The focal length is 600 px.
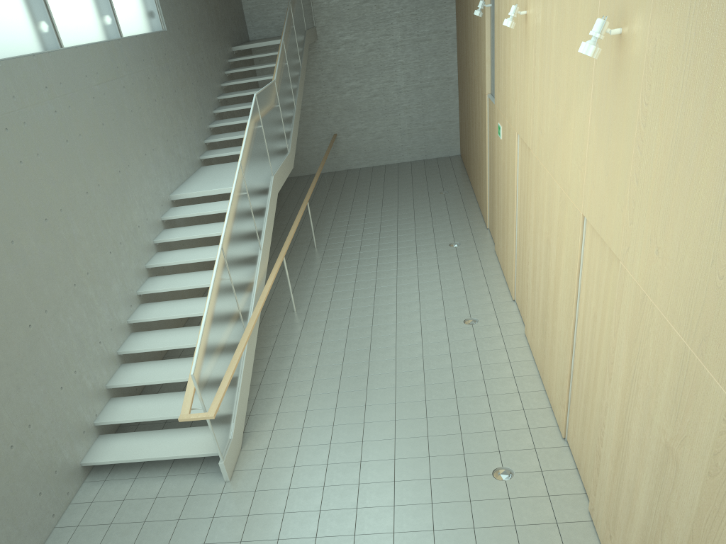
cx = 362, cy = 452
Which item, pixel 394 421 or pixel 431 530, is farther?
pixel 394 421

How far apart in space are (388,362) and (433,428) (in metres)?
1.51

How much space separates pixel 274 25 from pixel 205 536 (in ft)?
44.1

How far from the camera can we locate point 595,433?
4.55 meters

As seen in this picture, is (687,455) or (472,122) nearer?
(687,455)

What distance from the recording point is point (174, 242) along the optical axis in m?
8.75

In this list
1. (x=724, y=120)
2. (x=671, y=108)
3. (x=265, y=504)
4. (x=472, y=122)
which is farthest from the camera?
(x=472, y=122)

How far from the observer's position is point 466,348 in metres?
7.19

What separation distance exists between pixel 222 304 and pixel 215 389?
0.95 m

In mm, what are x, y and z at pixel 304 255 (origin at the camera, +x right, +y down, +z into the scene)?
(-1031, -3472, 10618)

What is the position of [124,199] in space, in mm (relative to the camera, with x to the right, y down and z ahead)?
(-2908, -3083, 7341)

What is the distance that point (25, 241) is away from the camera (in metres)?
5.43

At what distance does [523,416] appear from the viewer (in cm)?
595

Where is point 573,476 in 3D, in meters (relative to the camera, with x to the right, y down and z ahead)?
(1.80, 0.21, 5.16)

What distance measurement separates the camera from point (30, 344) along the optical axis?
212 inches

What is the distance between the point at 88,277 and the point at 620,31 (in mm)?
5370

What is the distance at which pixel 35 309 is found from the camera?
217 inches

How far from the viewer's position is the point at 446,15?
13.4 m

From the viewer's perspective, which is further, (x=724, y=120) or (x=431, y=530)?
(x=431, y=530)

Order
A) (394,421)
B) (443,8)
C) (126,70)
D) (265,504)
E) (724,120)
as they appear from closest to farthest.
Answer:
1. (724,120)
2. (265,504)
3. (394,421)
4. (126,70)
5. (443,8)

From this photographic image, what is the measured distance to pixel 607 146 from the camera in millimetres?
3668

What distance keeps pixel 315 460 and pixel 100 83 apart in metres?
5.18

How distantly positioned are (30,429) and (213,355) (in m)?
1.72
